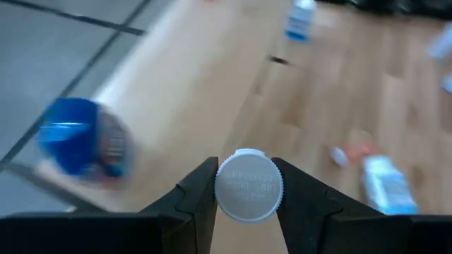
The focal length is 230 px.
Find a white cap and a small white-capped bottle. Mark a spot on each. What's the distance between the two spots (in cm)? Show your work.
White cap: pixel (248, 180), depth ≈ 8.6 cm
Small white-capped bottle: pixel (386, 187), depth ≈ 31.8 cm
Difference across the image ≈ 22.4 cm
Depth difference = 31.8 − 8.6 = 23.2 cm
Total distance = √(difference across the image² + depth difference²) = √(22.4² + 23.2²) = 32.2 cm
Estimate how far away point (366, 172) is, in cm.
34.8
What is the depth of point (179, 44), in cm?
33.3
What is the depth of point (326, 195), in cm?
6.8
